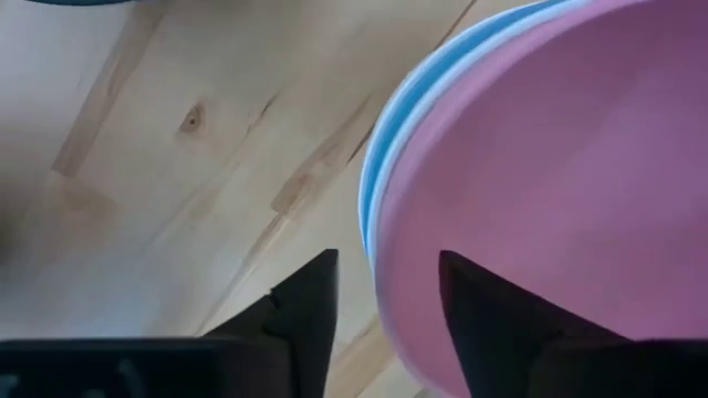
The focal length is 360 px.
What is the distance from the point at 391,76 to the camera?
19.8 centimetres

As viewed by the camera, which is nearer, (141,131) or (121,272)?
(141,131)

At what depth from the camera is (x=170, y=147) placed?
0.199 meters

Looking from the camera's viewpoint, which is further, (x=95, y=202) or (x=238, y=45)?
(x=95, y=202)

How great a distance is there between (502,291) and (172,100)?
0.613ft

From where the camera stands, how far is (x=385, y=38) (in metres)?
0.190

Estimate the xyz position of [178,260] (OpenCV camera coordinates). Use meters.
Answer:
(-0.114, 0.037, 0.228)

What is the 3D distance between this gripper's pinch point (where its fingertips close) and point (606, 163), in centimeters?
10.9

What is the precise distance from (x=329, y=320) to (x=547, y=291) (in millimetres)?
123

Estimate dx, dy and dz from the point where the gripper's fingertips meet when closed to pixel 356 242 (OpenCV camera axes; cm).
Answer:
(-1.0, 0.7, 12.9)

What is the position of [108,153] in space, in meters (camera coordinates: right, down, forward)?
(-0.137, -0.027, 0.196)

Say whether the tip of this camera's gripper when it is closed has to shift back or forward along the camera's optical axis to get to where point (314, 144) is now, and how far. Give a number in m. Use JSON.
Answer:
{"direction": "forward", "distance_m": 0.099}

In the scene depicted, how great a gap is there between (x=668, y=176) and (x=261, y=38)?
0.644ft

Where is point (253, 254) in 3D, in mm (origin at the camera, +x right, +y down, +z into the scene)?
(-67, 34, 233)

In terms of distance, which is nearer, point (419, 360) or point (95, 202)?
point (419, 360)

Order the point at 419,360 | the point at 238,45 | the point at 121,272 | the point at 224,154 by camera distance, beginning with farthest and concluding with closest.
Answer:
the point at 121,272, the point at 224,154, the point at 238,45, the point at 419,360

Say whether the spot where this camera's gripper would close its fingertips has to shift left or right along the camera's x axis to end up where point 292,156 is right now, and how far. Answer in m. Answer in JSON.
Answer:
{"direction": "left", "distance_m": 0.048}

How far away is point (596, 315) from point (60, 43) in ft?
0.936

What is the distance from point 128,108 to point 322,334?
0.572ft

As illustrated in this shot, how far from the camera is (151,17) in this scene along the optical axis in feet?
0.566

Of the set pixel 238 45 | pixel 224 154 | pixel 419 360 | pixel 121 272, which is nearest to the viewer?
pixel 419 360

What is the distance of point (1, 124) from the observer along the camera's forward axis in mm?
184

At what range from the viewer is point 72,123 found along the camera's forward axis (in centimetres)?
18.7

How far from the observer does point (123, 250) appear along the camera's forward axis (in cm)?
22.0

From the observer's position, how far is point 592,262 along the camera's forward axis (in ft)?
0.538

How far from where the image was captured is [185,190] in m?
0.210

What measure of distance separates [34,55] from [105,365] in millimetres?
211
